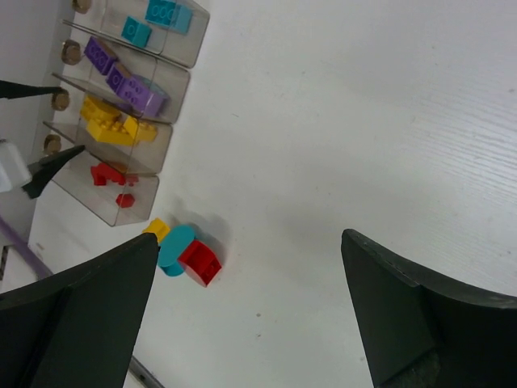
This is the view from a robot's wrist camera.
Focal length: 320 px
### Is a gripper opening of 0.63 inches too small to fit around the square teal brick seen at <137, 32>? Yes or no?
Yes

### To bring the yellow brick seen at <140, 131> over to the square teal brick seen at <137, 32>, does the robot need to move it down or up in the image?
Up

